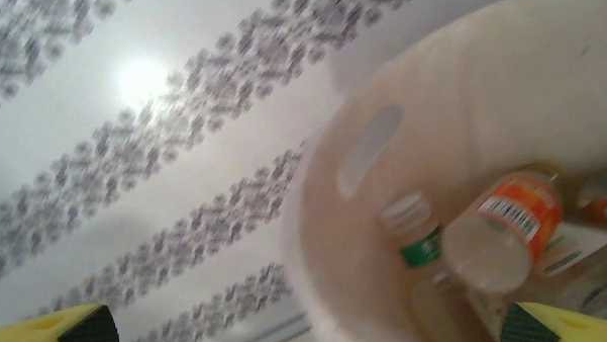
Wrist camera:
Is the pixel column number of the orange-label bottle at pixel column 510, row 220 higher than that of the image's centre column? yes
Suppose a toy car drives from the orange-label bottle at pixel column 510, row 220 straight to the photo's left side. Does it have to cross the middle of the photo? yes
